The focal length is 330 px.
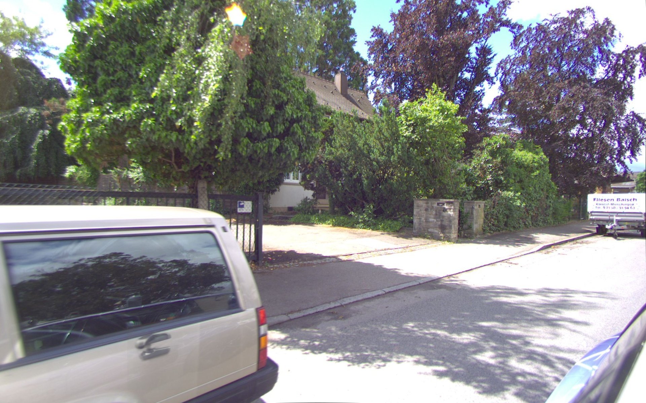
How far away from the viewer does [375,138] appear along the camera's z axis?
40.3 ft

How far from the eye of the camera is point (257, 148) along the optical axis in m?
5.18

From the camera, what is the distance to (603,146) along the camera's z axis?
20.3 m

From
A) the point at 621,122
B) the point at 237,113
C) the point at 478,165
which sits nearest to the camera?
the point at 237,113

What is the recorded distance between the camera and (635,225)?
45.0 ft

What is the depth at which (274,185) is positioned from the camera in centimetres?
1577

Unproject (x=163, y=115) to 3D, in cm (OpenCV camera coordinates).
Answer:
(-211, -108, 454)

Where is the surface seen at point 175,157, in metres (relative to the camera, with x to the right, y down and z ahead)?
(-2.64, -0.71, 6.17)

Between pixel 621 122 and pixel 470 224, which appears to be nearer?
pixel 470 224

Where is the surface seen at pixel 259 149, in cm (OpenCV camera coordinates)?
(-91, -72, 515)

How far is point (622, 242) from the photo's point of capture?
1162 centimetres

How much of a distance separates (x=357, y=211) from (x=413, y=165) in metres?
3.31

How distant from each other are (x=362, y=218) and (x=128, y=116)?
988 centimetres

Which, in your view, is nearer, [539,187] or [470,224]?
[470,224]

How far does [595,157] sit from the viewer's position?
763 inches

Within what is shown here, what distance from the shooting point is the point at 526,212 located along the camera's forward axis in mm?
15045

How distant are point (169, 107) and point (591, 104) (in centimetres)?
2342

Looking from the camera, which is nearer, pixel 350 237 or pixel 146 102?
pixel 146 102

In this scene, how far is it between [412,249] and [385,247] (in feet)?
2.52

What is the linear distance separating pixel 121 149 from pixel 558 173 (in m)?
22.7

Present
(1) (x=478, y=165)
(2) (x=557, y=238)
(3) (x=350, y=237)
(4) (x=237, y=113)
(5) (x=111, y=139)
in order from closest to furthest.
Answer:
(4) (x=237, y=113)
(5) (x=111, y=139)
(3) (x=350, y=237)
(2) (x=557, y=238)
(1) (x=478, y=165)

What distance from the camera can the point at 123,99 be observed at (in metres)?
5.00

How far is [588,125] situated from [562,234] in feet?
36.5
